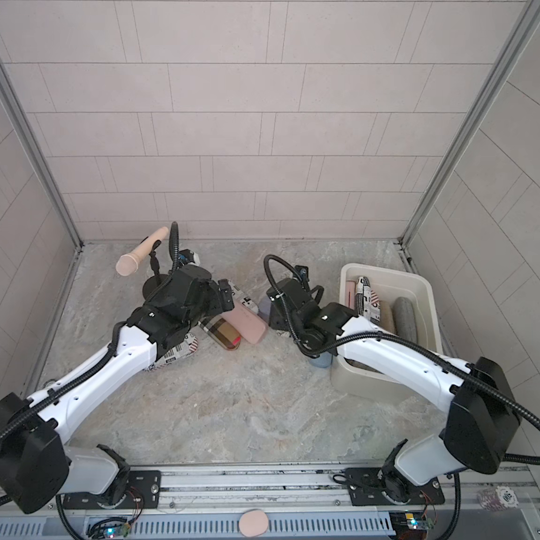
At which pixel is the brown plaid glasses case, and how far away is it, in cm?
(216, 325), 96.4 cm
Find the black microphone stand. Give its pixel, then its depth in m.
(155, 263), 0.986 m
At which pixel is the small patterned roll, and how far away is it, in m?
(500, 498), 0.674 m
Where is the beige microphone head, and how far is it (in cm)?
(127, 263), 82.4 cm
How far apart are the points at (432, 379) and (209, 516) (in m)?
0.537
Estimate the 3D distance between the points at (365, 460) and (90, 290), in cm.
88.4
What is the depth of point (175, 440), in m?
0.806
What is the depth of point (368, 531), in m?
0.699
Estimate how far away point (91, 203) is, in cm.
114.0
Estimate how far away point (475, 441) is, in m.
0.438
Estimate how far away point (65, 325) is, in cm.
100.0
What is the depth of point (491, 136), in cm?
87.5
